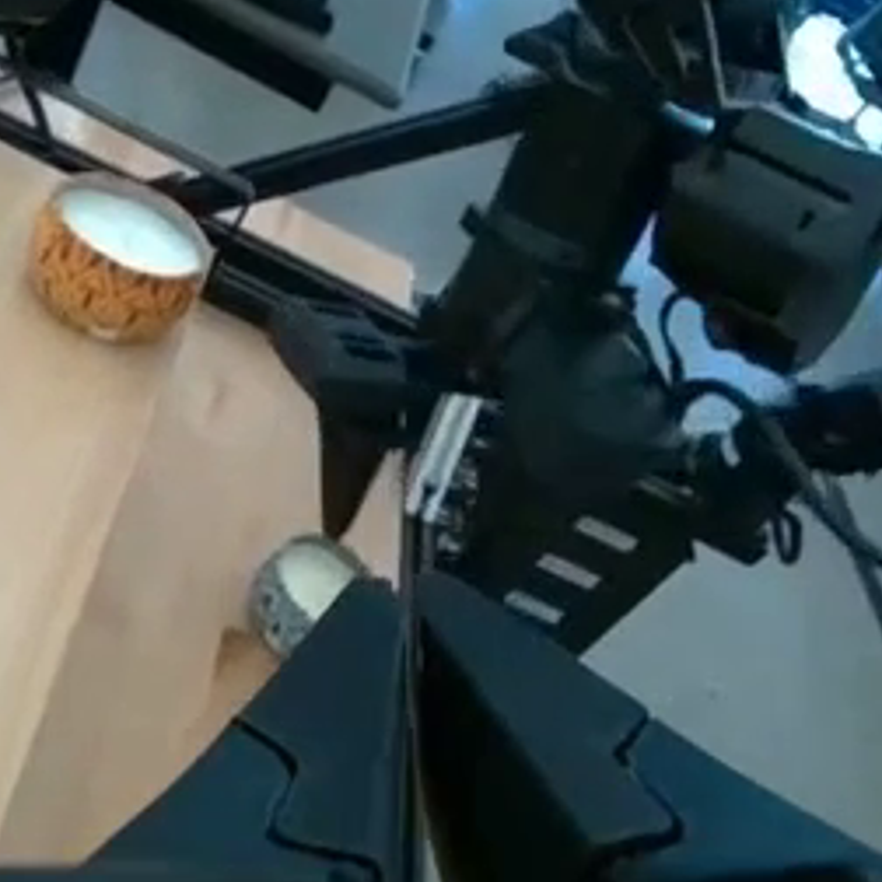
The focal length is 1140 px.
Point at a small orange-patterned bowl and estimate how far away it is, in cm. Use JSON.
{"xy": [120, 246], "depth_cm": 39.3}
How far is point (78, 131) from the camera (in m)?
0.78
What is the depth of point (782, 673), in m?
2.28
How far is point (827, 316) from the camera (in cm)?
37.1
